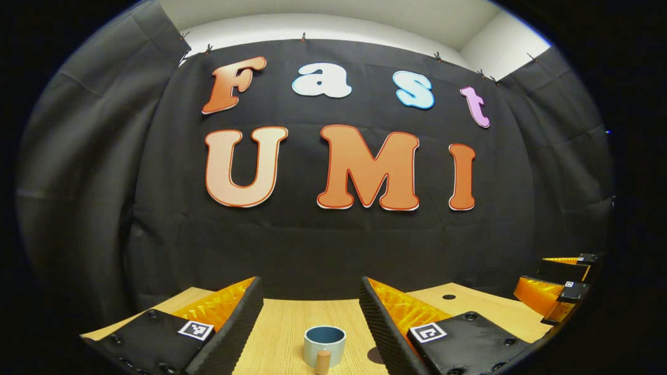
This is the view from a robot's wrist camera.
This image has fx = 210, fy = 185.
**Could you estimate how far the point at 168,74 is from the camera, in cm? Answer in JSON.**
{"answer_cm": 62.8}

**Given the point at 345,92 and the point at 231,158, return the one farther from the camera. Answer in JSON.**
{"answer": "point at 345,92"}

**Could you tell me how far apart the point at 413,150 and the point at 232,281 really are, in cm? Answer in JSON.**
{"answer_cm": 95.9}

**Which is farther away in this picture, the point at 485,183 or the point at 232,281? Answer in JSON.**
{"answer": "point at 485,183"}

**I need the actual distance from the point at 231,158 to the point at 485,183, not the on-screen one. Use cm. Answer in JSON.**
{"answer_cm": 117.6}

